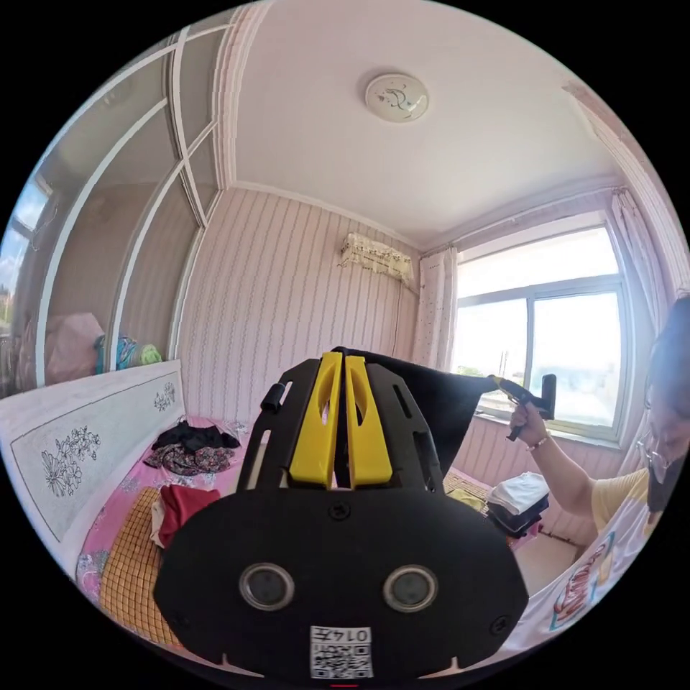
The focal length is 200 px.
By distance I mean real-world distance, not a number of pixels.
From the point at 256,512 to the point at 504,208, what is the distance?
9.925ft

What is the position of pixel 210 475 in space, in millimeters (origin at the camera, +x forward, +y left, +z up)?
(948, 858, -769)

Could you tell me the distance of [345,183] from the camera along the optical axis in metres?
1.766

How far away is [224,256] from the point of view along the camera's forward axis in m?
1.724

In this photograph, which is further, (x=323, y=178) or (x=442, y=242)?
(x=442, y=242)

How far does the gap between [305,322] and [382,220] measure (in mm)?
1730

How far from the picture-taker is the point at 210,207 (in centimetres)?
156.0

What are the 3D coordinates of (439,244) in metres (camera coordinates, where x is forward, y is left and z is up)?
(2.593, -1.353, 1.604)

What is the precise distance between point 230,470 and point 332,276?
83.20 inches

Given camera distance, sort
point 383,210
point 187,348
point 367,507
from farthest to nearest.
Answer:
point 383,210, point 187,348, point 367,507

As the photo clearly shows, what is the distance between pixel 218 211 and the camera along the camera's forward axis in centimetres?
163.3

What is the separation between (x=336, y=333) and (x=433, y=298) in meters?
1.431

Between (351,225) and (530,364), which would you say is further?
(351,225)

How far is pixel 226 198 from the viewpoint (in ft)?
5.393

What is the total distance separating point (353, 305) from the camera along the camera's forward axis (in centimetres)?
237.6

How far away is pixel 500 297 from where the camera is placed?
215.5 centimetres

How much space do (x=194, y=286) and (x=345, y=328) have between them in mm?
1715

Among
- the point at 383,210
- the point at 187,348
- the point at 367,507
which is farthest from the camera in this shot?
the point at 383,210

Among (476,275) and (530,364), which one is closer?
(530,364)

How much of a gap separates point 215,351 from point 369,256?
6.606ft

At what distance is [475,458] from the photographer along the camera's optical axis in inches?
72.80

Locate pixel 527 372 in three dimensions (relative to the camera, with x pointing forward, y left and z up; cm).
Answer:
(168.1, -195.2, -22.6)

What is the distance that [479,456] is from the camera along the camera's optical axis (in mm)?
1818
